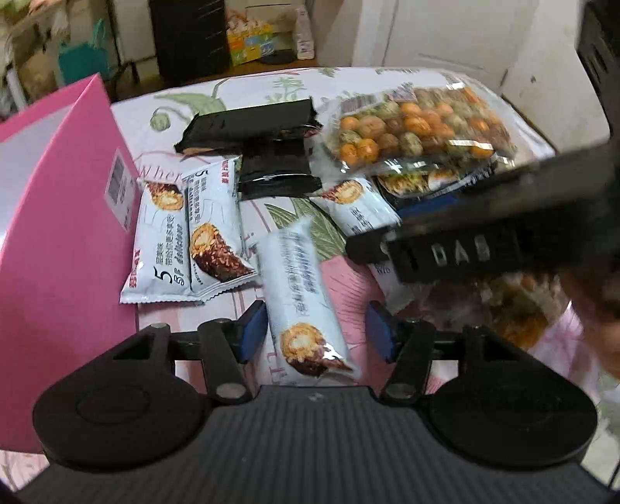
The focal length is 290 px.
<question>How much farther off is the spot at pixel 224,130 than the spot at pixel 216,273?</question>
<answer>~67 mm</answer>
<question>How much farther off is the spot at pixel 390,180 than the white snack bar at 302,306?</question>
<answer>~63 mm</answer>
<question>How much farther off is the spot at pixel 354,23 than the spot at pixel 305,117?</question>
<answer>~720 mm</answer>
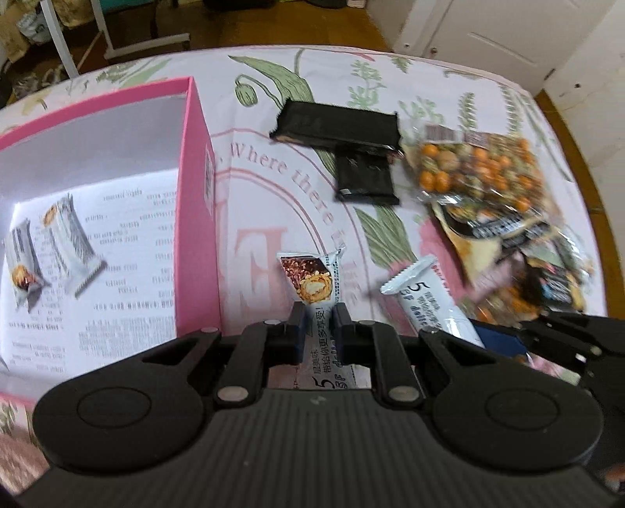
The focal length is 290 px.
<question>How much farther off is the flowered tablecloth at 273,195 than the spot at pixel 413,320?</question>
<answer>~77 mm</answer>
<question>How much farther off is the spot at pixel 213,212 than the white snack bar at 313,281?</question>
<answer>~66 mm</answer>
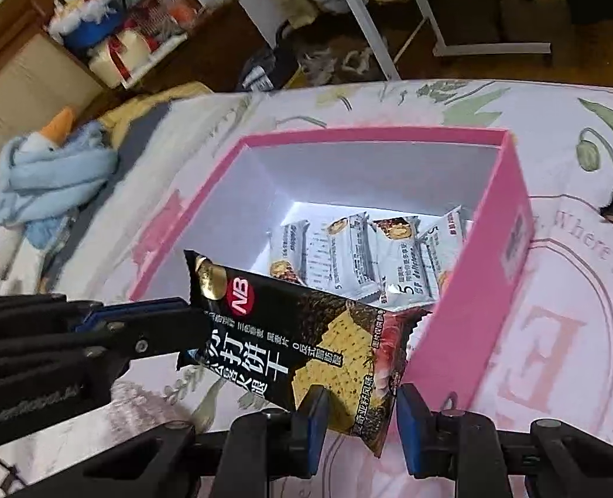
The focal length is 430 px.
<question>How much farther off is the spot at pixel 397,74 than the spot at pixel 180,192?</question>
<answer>~373 mm</answer>
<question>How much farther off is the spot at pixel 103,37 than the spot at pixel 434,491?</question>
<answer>~882 mm</answer>
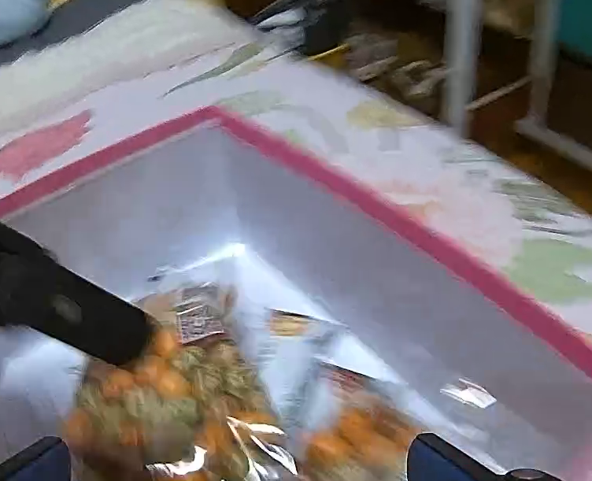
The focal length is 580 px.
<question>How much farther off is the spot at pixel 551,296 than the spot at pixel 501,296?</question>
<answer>~129 mm</answer>
